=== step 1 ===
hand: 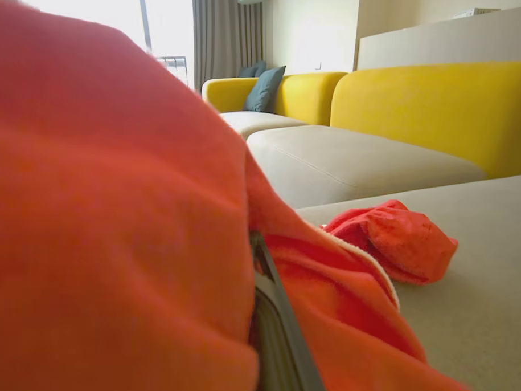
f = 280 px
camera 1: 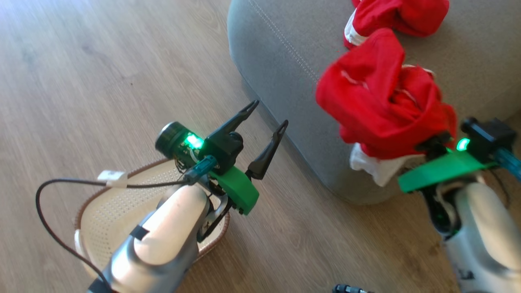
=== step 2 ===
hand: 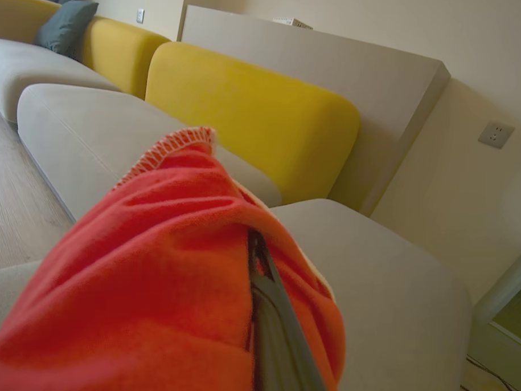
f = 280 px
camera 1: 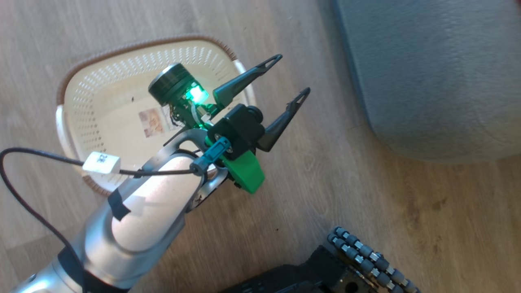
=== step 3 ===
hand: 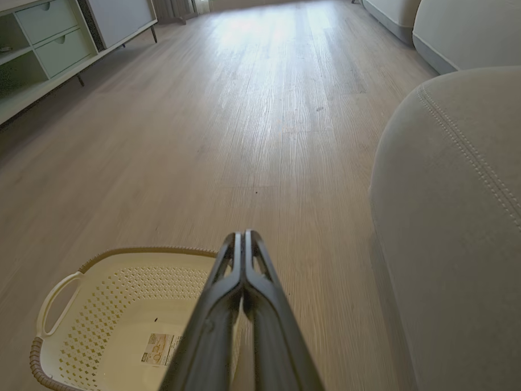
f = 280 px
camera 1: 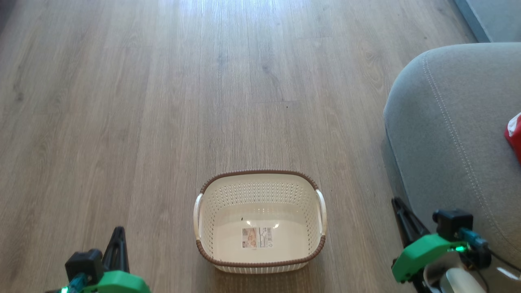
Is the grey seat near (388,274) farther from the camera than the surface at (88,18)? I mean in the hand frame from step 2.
no
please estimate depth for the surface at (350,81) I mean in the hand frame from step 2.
1.2 metres
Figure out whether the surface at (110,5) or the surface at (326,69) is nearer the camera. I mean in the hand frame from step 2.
the surface at (326,69)
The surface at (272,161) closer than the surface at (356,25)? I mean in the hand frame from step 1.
yes
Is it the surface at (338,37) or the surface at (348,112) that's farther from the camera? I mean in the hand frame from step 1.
the surface at (338,37)
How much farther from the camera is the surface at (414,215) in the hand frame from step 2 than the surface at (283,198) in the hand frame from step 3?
0.5 metres
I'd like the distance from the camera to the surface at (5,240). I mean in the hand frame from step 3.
0.8 metres
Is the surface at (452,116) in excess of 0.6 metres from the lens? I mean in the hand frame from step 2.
yes
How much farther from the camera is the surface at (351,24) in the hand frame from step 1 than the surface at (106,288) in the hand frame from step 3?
1.6 metres
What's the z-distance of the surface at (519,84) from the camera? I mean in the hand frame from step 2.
1.1 metres
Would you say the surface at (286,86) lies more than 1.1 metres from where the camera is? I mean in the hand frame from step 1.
yes
